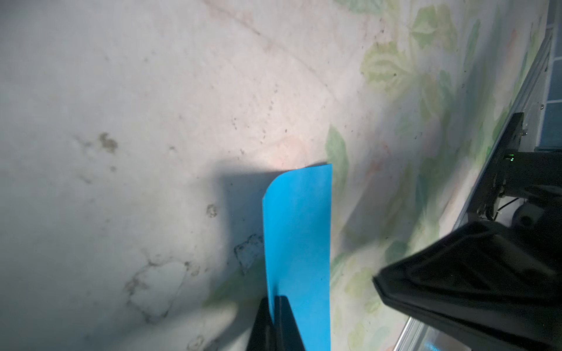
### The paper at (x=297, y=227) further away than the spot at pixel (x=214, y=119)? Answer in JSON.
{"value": true}

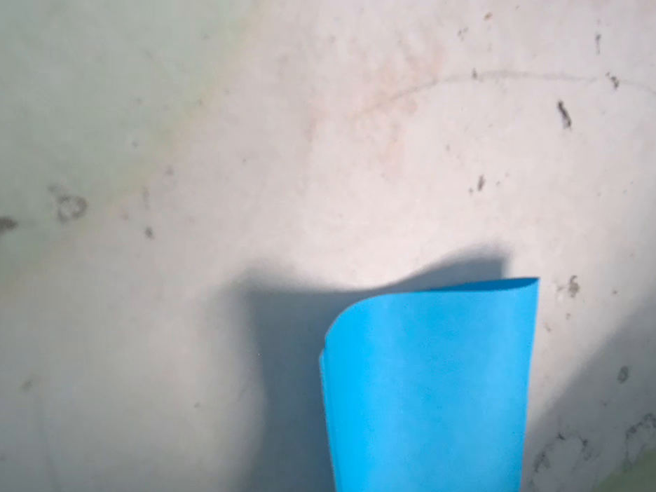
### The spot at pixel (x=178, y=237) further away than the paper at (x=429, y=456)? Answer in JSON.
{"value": false}

